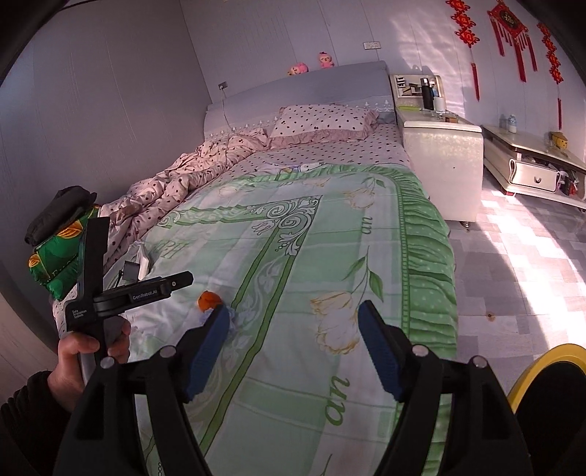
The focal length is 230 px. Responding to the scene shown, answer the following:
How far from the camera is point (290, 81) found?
1690 millimetres

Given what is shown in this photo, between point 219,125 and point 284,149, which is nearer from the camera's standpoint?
point 284,149

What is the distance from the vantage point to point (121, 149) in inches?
54.48

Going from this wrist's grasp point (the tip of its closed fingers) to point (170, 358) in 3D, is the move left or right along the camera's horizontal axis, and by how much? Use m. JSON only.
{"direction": "left", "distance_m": 0.048}

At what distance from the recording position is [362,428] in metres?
0.181

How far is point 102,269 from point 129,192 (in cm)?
167.0

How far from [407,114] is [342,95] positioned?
658 mm

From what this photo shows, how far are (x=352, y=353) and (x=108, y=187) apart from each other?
204.7cm

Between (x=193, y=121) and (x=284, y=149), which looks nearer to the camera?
(x=284, y=149)

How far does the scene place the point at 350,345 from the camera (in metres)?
0.277

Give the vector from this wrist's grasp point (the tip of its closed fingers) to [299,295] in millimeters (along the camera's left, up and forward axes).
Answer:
(-10, -42, 255)

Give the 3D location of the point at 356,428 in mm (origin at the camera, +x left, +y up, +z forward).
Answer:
(-70, -198, 183)

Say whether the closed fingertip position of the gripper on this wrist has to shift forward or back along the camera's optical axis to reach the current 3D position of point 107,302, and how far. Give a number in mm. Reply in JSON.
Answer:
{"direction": "forward", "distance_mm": 24}

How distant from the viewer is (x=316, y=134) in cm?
142.8

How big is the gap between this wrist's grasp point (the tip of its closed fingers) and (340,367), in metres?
0.181

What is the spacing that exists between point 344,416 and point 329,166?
0.920 metres

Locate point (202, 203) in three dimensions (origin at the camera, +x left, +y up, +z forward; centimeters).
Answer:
(36.5, 18.7, 84.8)

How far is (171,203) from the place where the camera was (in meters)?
1.126

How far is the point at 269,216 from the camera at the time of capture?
0.652 meters

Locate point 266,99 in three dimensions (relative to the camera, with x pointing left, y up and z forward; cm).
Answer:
(25.2, 144.0, 180.8)

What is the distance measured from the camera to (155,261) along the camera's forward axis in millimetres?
633

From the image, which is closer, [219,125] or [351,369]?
[351,369]

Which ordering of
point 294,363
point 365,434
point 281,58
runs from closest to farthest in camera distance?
point 365,434, point 294,363, point 281,58

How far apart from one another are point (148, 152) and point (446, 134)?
2.302 m

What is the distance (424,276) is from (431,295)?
3.8cm

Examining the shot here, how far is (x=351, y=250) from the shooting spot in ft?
1.387

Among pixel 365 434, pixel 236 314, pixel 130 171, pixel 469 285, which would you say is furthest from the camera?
pixel 130 171
